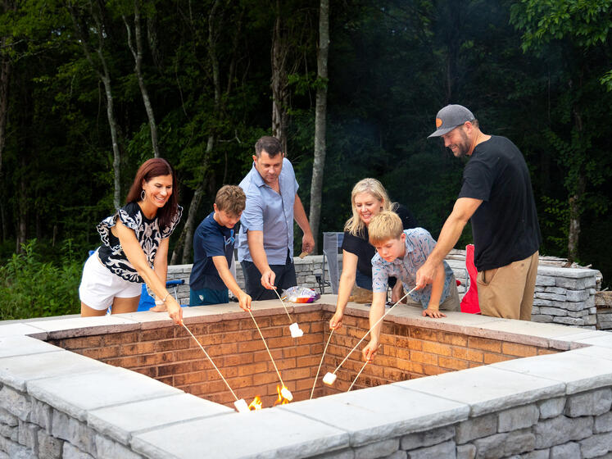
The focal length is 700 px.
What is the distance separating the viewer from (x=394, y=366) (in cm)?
456

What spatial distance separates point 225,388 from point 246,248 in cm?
114

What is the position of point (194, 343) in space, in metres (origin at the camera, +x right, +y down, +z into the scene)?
(-0.71, 0.72, 4.47)

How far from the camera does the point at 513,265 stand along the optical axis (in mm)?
4371

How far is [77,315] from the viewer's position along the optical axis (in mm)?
8328

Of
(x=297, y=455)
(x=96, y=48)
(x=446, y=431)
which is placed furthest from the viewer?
(x=96, y=48)

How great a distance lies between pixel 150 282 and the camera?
4014 millimetres

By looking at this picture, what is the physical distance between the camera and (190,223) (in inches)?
705

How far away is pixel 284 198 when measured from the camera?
541 cm

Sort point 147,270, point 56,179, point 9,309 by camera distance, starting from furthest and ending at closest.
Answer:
point 56,179, point 9,309, point 147,270

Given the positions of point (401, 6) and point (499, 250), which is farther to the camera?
point (401, 6)

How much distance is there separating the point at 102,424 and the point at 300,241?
12.3 m

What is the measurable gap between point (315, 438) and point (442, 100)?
15.5 meters

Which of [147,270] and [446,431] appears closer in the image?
[446,431]

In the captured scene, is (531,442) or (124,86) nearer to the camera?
(531,442)

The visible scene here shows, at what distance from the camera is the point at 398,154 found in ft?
57.0

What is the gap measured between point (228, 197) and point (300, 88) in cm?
1024

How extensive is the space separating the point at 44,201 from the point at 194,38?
8.06 m

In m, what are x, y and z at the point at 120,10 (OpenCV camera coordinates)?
(-4.43, -5.24, 16.79)

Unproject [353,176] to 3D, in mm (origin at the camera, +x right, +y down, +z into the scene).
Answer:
(1080, -1201, 15950)

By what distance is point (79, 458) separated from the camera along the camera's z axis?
2.66 meters

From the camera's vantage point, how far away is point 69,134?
2216cm

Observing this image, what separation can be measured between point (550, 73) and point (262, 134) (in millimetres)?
6643
